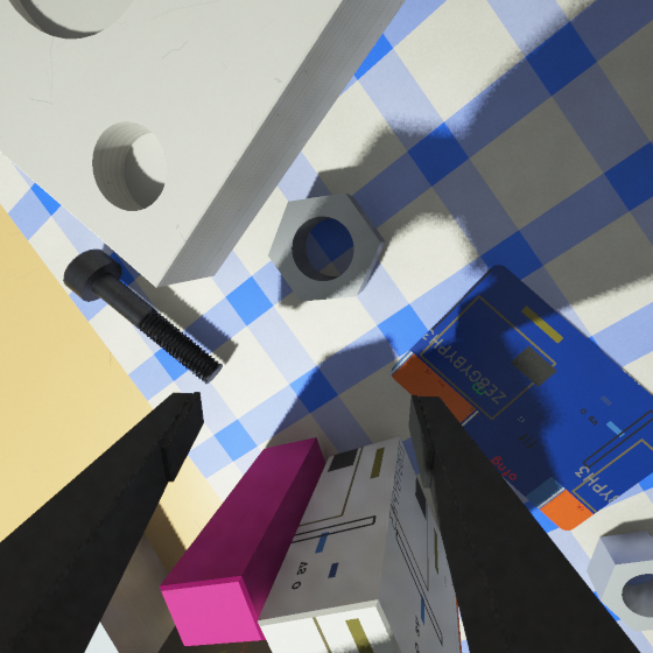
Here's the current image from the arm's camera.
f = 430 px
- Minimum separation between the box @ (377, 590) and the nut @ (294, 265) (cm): 5.6
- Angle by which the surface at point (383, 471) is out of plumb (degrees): 0
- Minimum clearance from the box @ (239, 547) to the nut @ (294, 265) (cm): 5.6
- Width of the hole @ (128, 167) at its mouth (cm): 2.4
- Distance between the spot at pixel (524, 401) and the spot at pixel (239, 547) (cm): 10.3
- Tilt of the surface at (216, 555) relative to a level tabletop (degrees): 90
